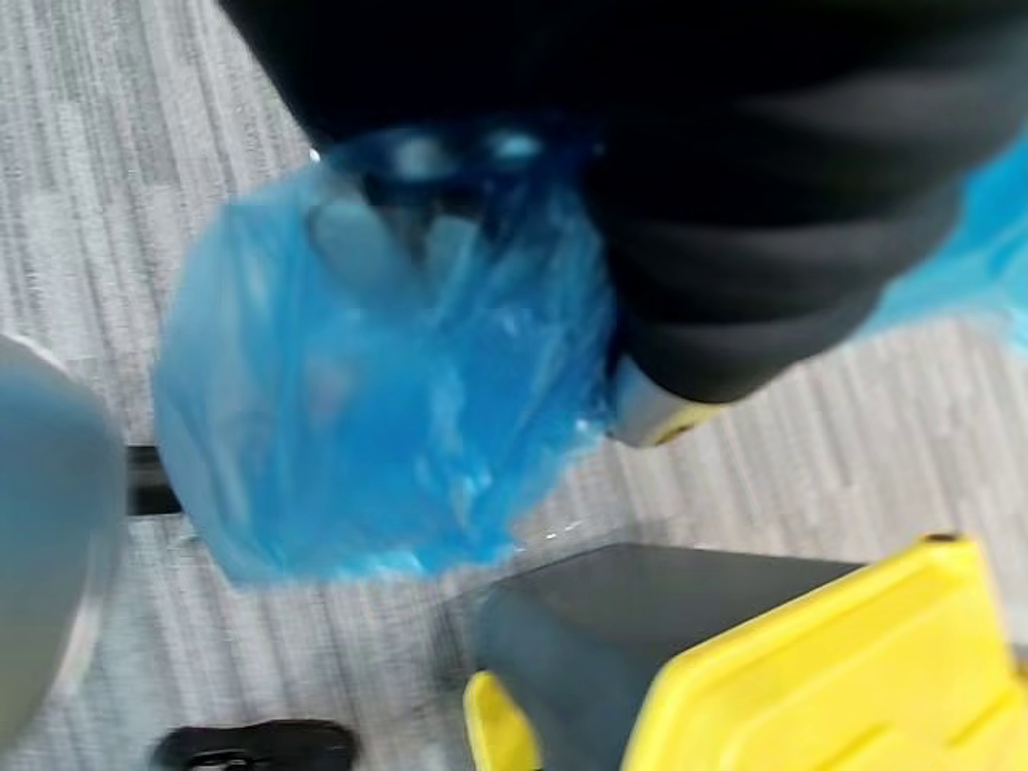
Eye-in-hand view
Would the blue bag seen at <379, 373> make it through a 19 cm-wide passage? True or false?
True
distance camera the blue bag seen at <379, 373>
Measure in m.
0.086
